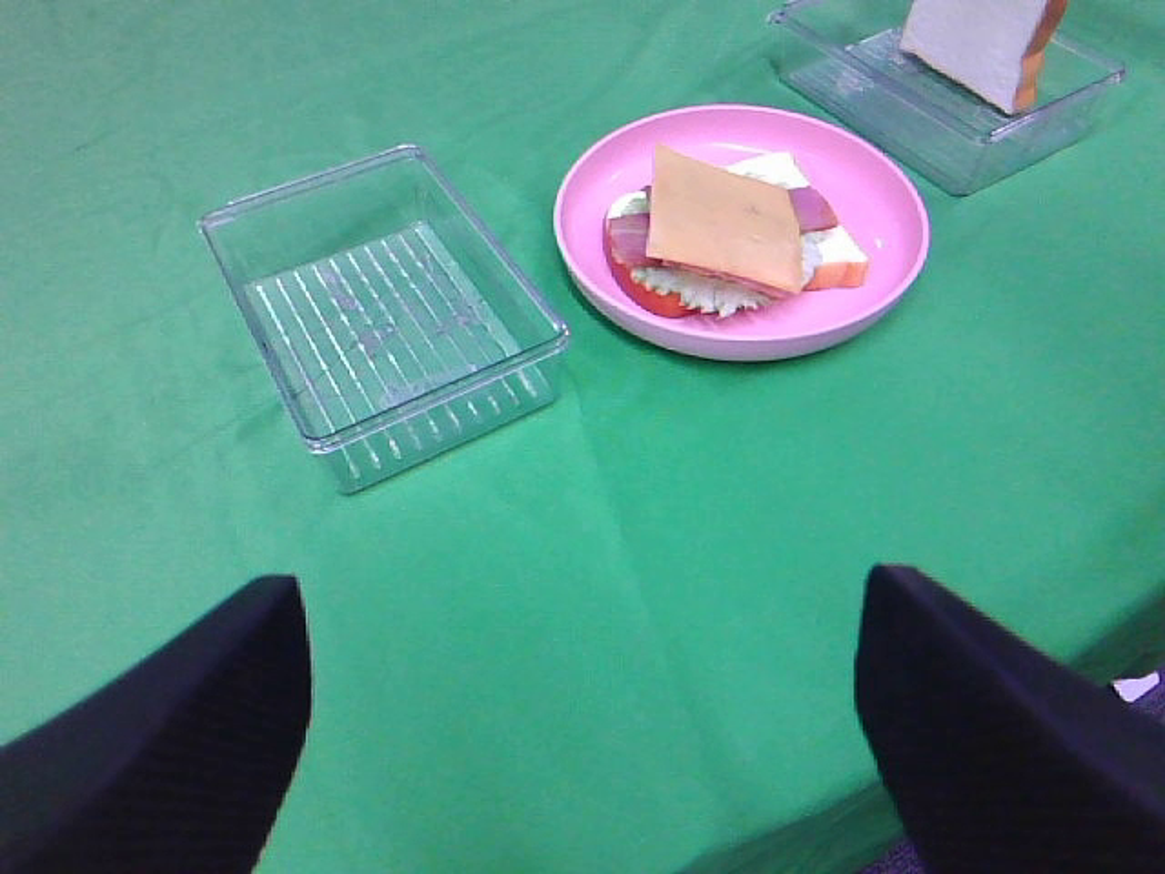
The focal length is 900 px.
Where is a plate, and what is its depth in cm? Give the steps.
Position in the image: (876, 201)
Edges: (556, 232), (929, 232)
Apparent size = 929 - 556 = 373 px
Real size ~ 20.8 cm
Distance = focal length * real size / apparent size = 900 * 20.8 / 373 = 50.2 cm
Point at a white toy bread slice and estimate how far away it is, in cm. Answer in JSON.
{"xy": [985, 44], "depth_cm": 61.1}
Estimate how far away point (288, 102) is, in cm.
65.8
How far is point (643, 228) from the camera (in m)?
0.509
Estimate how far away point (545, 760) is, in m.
0.349
